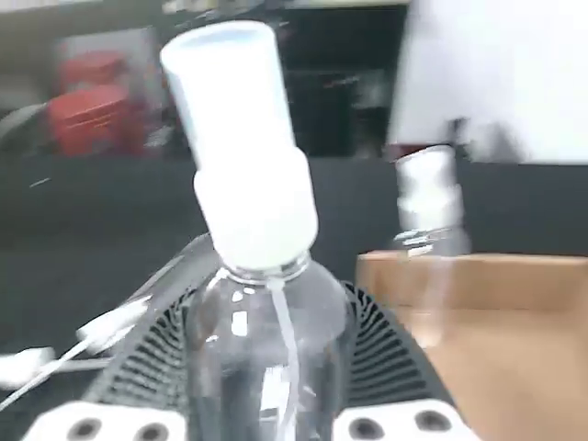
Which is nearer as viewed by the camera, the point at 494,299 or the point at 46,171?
the point at 494,299

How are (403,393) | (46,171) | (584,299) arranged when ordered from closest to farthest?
(403,393) → (584,299) → (46,171)

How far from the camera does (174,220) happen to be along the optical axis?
405mm

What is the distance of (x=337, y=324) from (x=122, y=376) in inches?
1.95

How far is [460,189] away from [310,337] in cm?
36.2

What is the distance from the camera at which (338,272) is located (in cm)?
33.8

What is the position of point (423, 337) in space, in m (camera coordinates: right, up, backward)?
(0.094, -0.084, -0.292)

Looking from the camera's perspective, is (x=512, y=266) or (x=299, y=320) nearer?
(x=299, y=320)

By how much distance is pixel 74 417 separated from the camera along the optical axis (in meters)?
0.074

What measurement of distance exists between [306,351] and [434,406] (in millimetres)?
31

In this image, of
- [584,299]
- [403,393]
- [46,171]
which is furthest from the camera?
[46,171]

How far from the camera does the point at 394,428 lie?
73 millimetres

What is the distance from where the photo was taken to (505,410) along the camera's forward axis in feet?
0.821

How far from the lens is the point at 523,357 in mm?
274

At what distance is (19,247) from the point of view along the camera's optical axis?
0.396m

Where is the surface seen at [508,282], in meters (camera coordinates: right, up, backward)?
(0.158, -0.047, -0.302)

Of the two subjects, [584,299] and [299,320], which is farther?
[584,299]

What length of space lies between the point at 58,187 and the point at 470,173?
450mm

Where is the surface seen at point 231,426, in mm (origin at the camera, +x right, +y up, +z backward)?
(-14, -50, -99)

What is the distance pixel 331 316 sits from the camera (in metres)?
0.103

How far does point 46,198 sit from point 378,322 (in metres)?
0.455

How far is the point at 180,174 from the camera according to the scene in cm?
46.6

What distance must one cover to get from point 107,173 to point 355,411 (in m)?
0.469
